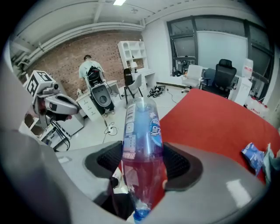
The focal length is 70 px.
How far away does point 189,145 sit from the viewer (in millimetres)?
144

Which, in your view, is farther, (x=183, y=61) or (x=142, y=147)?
(x=183, y=61)

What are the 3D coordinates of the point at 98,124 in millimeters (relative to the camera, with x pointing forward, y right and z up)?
(1521, -1099, -366)

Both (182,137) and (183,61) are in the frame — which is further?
(183,61)

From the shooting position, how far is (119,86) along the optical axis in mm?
2397

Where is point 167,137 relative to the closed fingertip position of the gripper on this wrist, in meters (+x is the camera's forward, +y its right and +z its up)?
(0.074, 0.085, -0.026)

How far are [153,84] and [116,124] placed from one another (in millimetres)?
2263

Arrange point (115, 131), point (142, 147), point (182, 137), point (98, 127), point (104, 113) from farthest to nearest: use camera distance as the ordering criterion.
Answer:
point (104, 113)
point (98, 127)
point (115, 131)
point (182, 137)
point (142, 147)

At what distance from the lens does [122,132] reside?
1.211 meters

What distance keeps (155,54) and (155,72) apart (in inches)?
27.74

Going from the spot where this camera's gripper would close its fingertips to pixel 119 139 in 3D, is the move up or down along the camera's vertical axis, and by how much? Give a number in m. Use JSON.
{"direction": "down", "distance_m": 0.463}

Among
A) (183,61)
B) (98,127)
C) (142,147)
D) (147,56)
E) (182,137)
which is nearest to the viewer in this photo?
(142,147)

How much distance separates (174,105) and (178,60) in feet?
6.749

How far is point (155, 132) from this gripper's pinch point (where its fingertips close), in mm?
39

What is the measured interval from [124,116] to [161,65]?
7.864 feet

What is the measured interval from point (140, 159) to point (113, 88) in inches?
97.19

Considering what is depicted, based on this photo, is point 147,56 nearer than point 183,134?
No

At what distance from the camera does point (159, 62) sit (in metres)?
2.248

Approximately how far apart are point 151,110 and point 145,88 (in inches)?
95.87

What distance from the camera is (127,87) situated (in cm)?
135.6

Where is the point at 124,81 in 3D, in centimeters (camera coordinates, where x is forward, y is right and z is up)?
(239.8, -63.0, 112.7)

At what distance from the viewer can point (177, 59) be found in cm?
202.7

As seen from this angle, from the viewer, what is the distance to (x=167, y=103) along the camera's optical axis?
1.632m

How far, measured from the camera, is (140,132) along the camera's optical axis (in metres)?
0.085

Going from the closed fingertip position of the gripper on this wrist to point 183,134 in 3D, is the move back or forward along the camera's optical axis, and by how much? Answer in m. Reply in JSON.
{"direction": "forward", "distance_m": 0.067}

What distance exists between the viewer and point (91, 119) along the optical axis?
164.8 centimetres

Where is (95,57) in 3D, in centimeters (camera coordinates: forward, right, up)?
(148.4, -143.3, 164.4)
